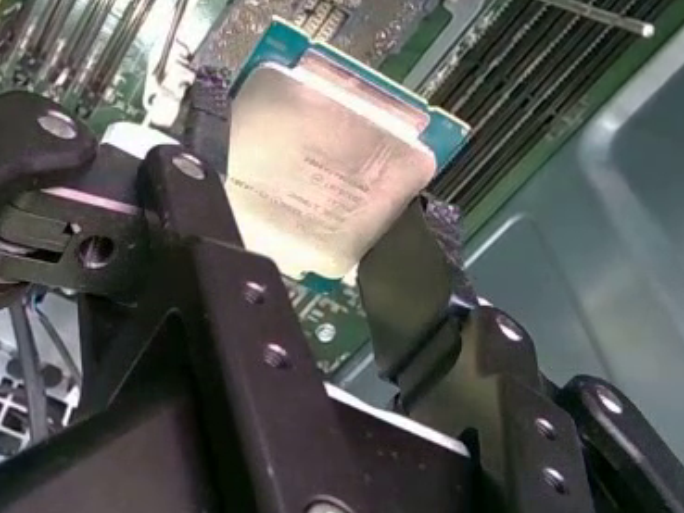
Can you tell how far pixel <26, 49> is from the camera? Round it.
Approximately 0.21 metres.
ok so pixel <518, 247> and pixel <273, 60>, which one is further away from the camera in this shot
Pixel <518, 247>.
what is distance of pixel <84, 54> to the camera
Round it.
Approximately 0.22 metres.
